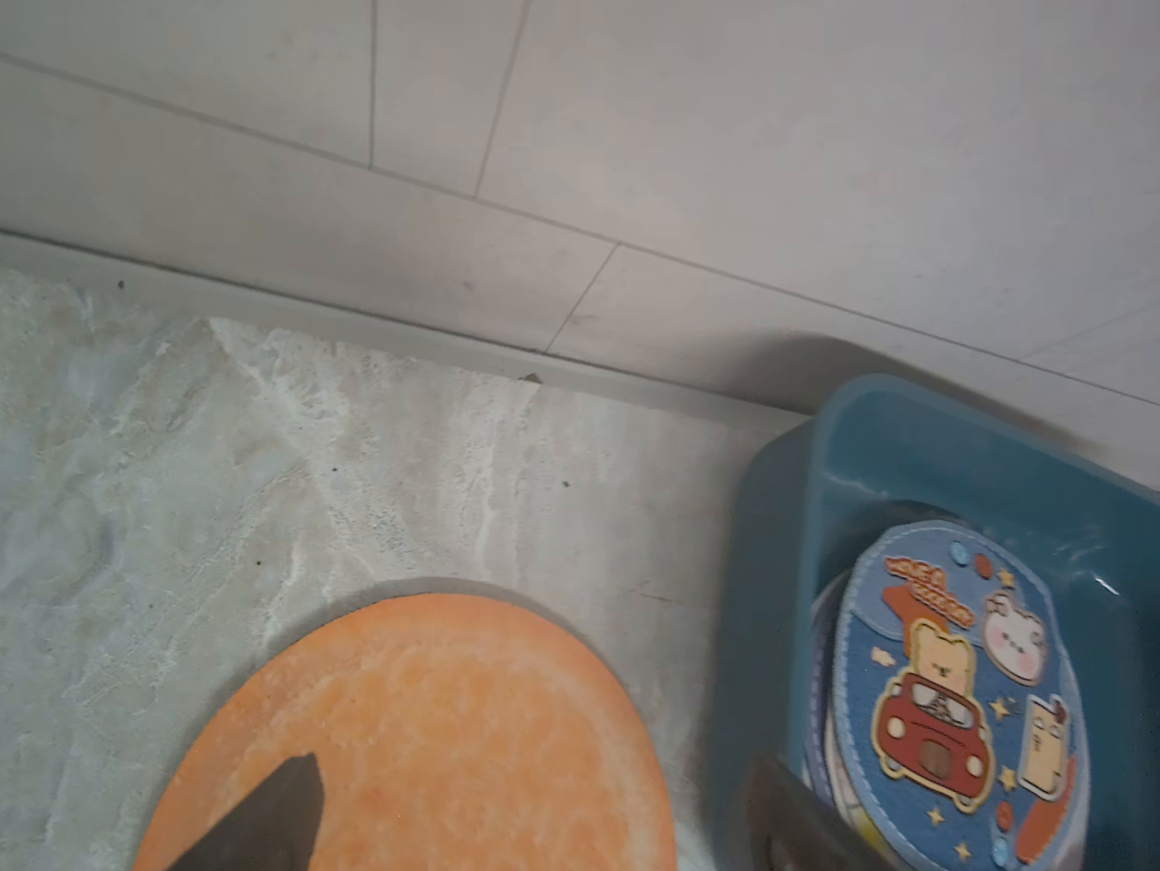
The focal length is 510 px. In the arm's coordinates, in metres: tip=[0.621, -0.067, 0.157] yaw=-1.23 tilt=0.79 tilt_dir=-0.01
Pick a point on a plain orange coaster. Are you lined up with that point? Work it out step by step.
Plain orange coaster: pixel (443, 713)
Spot straight below the gripper: (441, 680)
Gap right in the image ≈ 0.001 m
Gap up in the image ≈ -0.012 m
Image right, in the arm's axes = (cos(yaw), sin(yaw)) = (cos(-1.23), sin(-1.23)) = (0.334, -0.942)
Image up, in the arm's axes = (-sin(yaw), cos(yaw)) = (0.942, 0.334)
Move = gap right * image right + gap up * image up = 0.001 * (0.334, -0.942) + (-0.012) * (0.942, 0.334) = (-0.011, -0.005) m
New position = tip + move = (0.621, -0.067) + (-0.011, -0.005) = (0.610, -0.072) m
Distance to move = sqrt((-0.011)^2 + (-0.005)^2) = 0.012 m
Lined up (within 0.02 m)? 0.012 < 0.02, so yes
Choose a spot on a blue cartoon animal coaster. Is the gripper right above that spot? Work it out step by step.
Blue cartoon animal coaster: pixel (950, 699)
Spot straight below the gripper: (441, 680)
Gap right in the image ≈ 0.263 m
Gap up in the image ≈ -0.016 m
Image right, in the arm's axes = (cos(yaw), sin(yaw)) = (cos(-1.23), sin(-1.23)) = (0.334, -0.942)
Image up, in the arm's axes = (-sin(yaw), cos(yaw)) = (0.942, 0.334)
Move = gap right * image right + gap up * image up = 0.263 * (0.334, -0.942) + (-0.016) * (0.942, 0.334) = (0.073, -0.253) m
New position = tip + move = (0.621, -0.067) + (0.073, -0.253) = (0.694, -0.320) m
Distance to move = sqrt(0.073^2 + (-0.253)^2) = 0.263 m
Lined up (within 0.02 m)? 0.263 >= 0.02, so no
